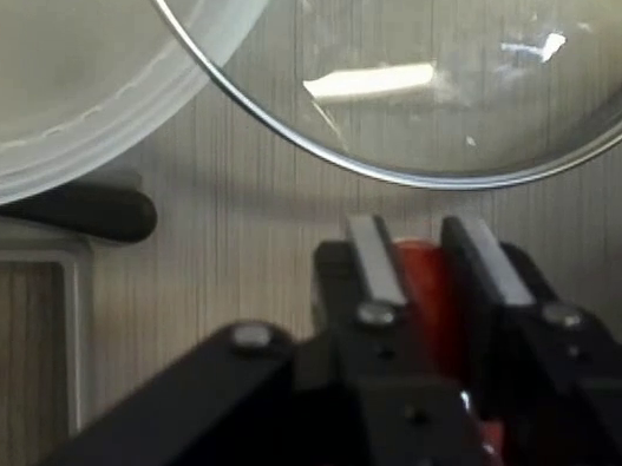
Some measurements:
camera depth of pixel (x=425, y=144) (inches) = 13.3
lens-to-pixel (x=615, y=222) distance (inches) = 13.5
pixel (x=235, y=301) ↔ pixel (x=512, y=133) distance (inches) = 5.0
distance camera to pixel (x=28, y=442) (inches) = 13.8
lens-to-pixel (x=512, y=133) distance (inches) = 13.4
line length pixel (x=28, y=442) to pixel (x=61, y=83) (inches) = 5.8
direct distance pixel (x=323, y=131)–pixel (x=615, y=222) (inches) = 4.6
